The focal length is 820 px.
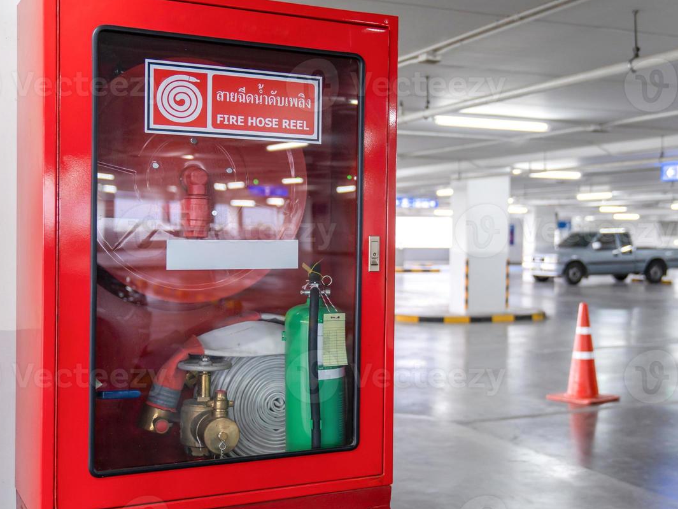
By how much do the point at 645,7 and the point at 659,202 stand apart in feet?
89.7

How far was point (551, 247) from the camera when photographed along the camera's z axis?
25.5 meters

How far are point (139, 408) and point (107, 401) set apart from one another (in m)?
0.13

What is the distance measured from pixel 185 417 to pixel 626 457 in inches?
148

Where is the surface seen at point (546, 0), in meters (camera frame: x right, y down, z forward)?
(1.43, -1.76, 5.64)

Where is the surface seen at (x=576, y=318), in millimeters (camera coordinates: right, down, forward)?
(4308, 1155, 14814)

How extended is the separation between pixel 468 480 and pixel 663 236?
49.2 m

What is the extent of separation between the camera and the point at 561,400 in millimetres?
7001

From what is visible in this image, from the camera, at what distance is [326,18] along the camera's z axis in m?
2.34

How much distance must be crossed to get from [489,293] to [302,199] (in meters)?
12.6

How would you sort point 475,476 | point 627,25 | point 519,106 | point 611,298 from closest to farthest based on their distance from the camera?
point 475,476 < point 627,25 < point 519,106 < point 611,298

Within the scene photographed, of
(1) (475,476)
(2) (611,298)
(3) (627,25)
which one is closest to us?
(1) (475,476)

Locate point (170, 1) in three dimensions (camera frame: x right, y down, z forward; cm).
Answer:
(-44, -66, 215)

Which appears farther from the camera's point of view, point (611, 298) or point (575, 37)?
point (611, 298)

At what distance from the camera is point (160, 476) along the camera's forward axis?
2205 mm

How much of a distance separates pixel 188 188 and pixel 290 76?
436 mm

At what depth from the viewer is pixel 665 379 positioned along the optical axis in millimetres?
8086

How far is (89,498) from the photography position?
2146 millimetres

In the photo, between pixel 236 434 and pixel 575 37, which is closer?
pixel 236 434

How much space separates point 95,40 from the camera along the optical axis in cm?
210

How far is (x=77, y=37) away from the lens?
2.09m

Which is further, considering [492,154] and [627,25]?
[492,154]

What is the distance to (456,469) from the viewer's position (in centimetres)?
499
